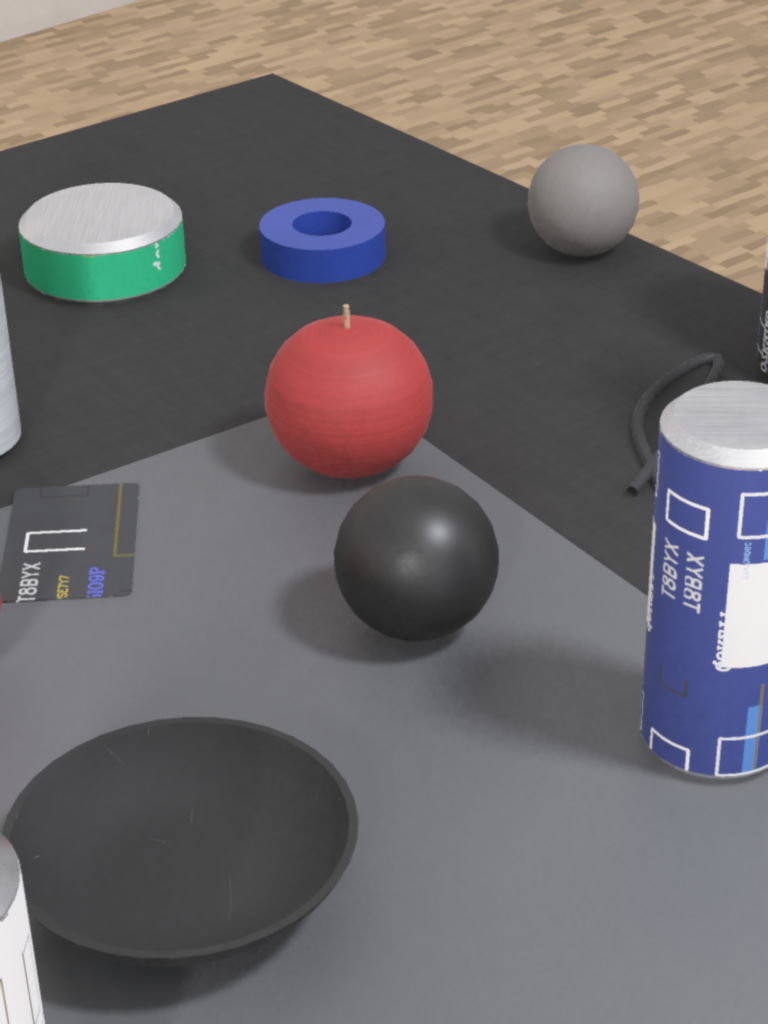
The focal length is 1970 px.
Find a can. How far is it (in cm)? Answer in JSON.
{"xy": [102, 243], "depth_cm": 99.9}
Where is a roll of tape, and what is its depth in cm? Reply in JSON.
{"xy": [322, 240], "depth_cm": 103.5}
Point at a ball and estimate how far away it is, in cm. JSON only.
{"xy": [416, 558], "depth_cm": 72.2}
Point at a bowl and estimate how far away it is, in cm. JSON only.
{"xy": [181, 840], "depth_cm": 66.3}
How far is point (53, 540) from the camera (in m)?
0.826
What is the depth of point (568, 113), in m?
2.955
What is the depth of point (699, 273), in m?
1.037
